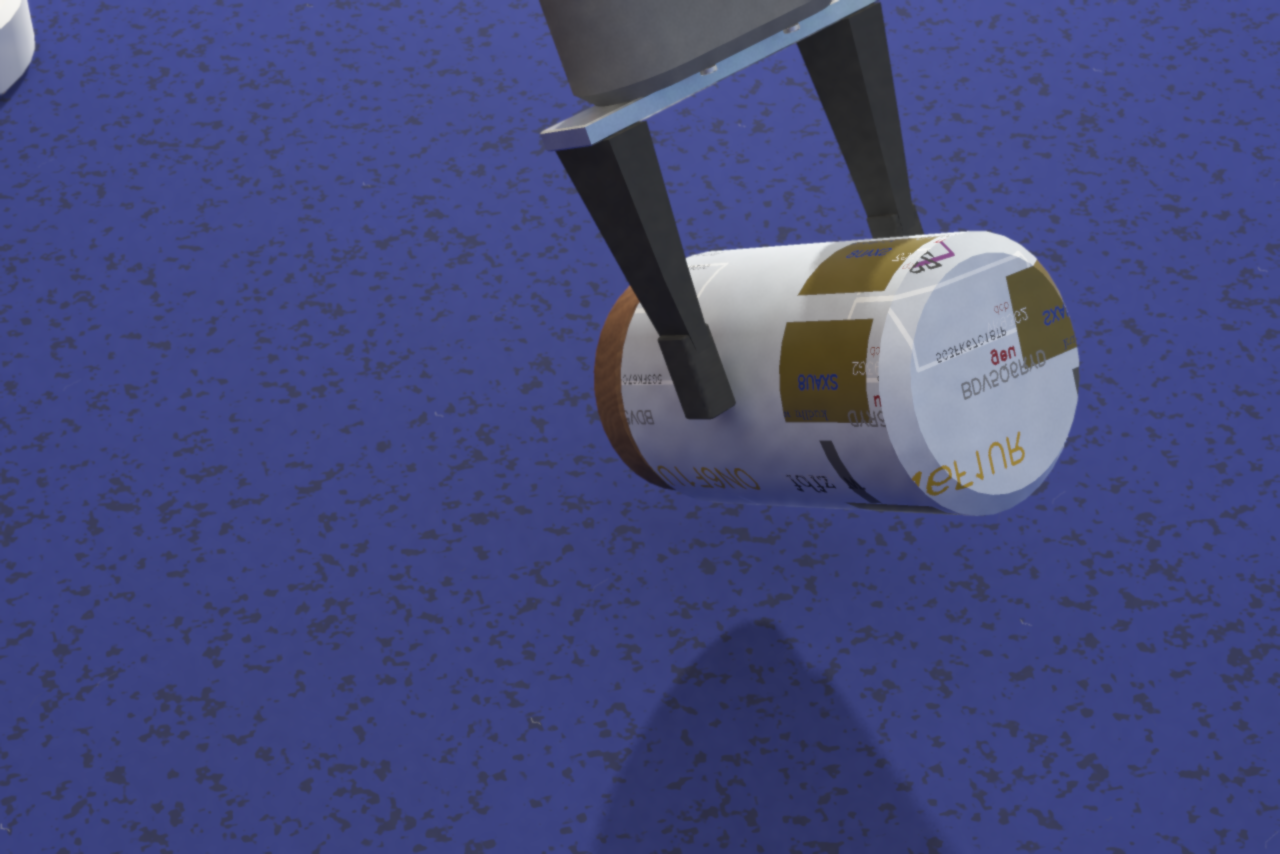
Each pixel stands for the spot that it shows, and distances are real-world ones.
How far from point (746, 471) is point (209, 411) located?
0.787 feet

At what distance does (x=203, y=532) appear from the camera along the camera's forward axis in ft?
2.625

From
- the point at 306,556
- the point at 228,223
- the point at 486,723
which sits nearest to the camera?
the point at 486,723

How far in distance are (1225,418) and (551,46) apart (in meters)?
0.367

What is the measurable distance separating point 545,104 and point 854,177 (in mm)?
312

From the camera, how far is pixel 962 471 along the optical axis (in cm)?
65.0

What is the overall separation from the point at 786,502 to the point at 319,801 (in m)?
0.163

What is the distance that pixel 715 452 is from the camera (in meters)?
0.704

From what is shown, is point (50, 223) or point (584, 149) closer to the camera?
point (584, 149)

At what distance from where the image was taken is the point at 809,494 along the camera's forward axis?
2.269 feet

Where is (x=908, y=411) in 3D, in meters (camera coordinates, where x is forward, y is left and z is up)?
(0.639, -0.072, 0.004)

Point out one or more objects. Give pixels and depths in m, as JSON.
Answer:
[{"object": "jar", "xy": [856, 377], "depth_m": 0.646}]

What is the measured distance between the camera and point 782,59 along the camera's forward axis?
3.413ft

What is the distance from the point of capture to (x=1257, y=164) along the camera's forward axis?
96.3 cm

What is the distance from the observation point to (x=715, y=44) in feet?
2.163

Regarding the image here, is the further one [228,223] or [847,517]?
[228,223]

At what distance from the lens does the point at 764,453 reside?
68.6 cm

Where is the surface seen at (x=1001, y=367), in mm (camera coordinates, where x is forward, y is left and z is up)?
(659, -100, 16)
